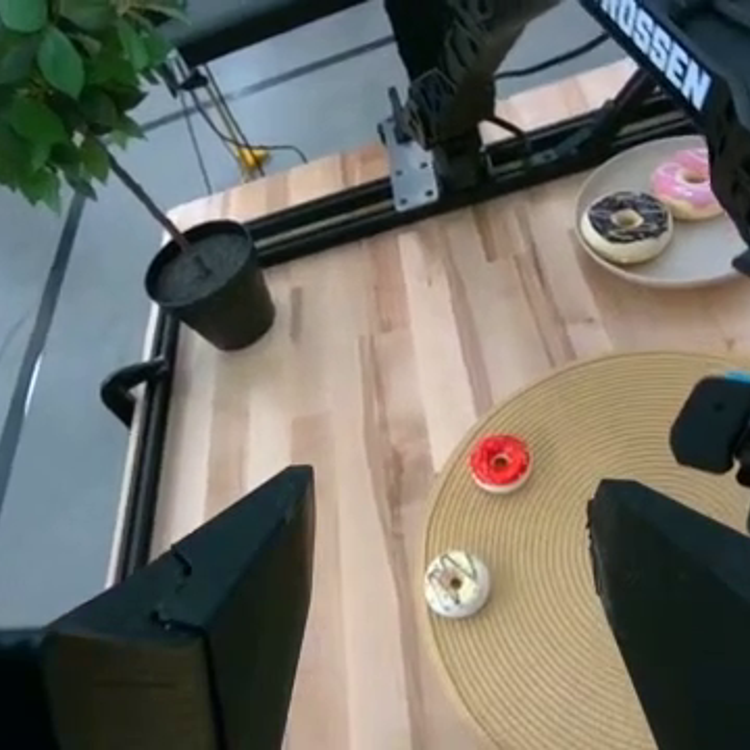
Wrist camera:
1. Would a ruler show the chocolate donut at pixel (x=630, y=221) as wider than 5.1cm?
yes
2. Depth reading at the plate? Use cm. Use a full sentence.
Relative to the camera, the plate sits at a depth of 61.1cm.
